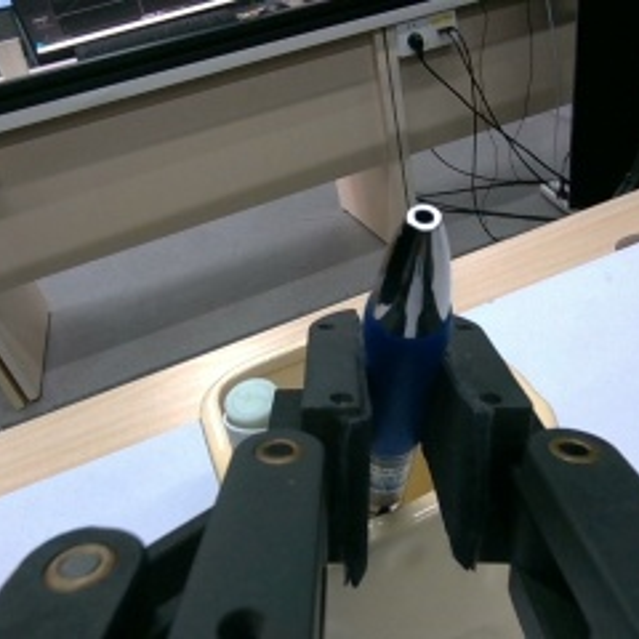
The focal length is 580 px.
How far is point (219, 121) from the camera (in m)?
1.44
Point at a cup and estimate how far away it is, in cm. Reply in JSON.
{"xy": [3, 51], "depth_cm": 131.0}
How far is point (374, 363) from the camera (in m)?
0.09
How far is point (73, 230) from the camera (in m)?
1.45
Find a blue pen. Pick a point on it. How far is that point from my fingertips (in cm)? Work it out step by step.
Where the fingertips would meet: pixel (391, 358), depth: about 11.4 cm
Blue pen: pixel (408, 312), depth: about 8.4 cm
Ahead = object depth - fingertip depth = 8.4 - 11.4 = -3.0 cm
Right of the fingertips: about 0.0 cm
Down from the fingertips: about -0.9 cm
Total distance = sqrt(ahead^2 + right^2 + down^2) = sqrt((-3.0)^2 + 0.0^2 + (-0.9)^2) = 3.1 cm
